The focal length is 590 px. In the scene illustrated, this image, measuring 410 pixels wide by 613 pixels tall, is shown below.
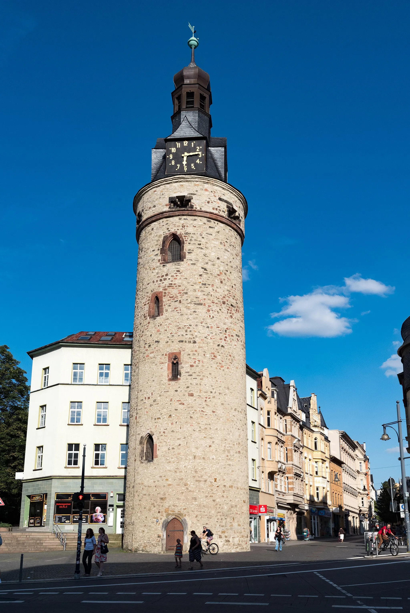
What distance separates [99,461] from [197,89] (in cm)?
2236

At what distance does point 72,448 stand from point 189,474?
40.6ft

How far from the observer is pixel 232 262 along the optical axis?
2959cm

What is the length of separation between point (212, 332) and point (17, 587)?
1439cm

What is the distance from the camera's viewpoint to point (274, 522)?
44.5 meters

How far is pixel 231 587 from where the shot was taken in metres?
14.1

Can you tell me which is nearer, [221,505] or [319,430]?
[221,505]

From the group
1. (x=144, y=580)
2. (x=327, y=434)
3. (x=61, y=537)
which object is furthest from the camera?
(x=327, y=434)

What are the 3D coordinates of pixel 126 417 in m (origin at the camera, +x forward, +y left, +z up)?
(35.81, 4.79, -6.77)

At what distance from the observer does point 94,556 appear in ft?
73.2

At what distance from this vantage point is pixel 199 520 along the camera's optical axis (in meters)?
24.4

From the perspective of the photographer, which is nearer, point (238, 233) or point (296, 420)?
point (238, 233)

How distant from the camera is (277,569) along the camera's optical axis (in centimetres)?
1881

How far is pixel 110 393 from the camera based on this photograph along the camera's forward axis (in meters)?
36.1

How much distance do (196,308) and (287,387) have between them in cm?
3025

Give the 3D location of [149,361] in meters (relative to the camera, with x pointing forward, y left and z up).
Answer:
(27.08, 2.56, -2.55)

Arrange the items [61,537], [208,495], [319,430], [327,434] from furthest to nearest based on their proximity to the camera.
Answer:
[327,434] → [319,430] → [61,537] → [208,495]

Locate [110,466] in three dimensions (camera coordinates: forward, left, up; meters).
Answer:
(34.66, 5.55, -9.39)

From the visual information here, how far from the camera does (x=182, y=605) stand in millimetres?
11125

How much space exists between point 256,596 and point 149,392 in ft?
48.7

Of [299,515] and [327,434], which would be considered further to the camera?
[327,434]

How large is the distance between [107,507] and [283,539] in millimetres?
10526

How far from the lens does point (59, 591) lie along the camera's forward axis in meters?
14.0
